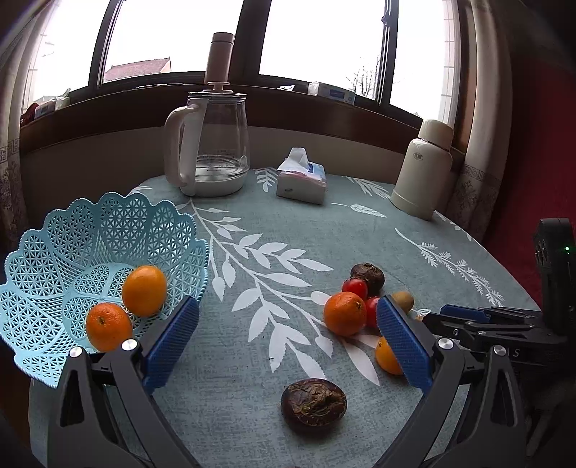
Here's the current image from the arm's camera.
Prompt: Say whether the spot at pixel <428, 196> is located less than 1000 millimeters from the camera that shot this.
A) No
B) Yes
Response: B

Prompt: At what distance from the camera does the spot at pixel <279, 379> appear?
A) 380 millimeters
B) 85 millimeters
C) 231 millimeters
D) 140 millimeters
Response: D

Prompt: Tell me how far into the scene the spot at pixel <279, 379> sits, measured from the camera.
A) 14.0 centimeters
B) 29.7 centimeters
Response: A

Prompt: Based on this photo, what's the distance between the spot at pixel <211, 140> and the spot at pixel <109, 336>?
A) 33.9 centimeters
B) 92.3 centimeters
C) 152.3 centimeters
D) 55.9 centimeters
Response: A

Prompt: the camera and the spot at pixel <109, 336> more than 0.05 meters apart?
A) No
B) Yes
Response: B

